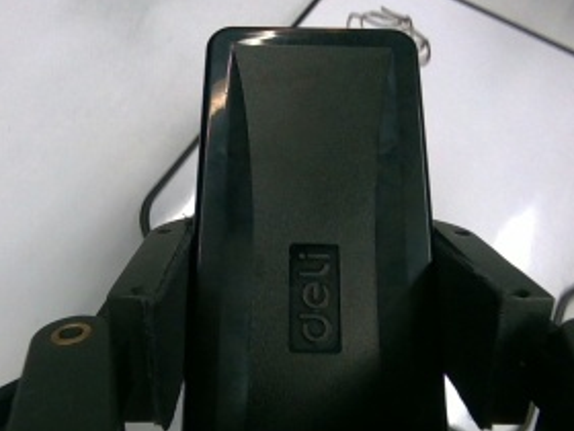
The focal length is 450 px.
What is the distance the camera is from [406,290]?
8.1 cm

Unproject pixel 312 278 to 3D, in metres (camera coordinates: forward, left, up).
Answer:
(0.080, -0.005, -0.011)

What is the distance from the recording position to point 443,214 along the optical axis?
0.627 ft

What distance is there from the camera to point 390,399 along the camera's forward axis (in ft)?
0.25

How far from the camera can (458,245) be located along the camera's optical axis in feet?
0.28

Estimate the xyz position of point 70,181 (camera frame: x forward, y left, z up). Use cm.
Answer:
(18.3, 9.1, 1.4)

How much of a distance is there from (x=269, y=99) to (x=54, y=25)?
0.18 meters

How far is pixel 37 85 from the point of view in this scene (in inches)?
7.93

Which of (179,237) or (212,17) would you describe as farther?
(212,17)

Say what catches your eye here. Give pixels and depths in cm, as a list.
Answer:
- black eraser (310,232): 8.2 cm

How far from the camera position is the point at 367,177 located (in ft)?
0.28

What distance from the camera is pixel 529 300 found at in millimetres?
65

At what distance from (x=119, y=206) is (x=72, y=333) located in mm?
124

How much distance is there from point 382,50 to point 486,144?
136 mm

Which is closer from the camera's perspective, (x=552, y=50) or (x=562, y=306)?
(x=562, y=306)

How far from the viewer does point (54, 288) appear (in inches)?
6.45
